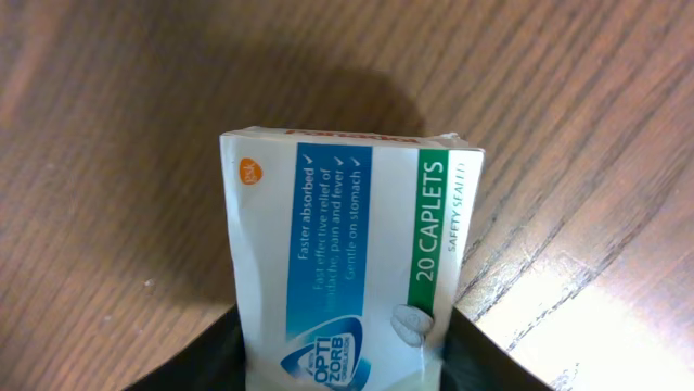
1. pointing at the slim white cardboard Panadol carton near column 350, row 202: required horizontal and vertical move
In the wrist camera view, aligning the jaws with the slim white cardboard Panadol carton takes a move of 0.1 inches to the right and 1.7 inches up.
2. For this image, determine the depth of the slim white cardboard Panadol carton.
The z-distance from the camera to the slim white cardboard Panadol carton is 2.6 inches.
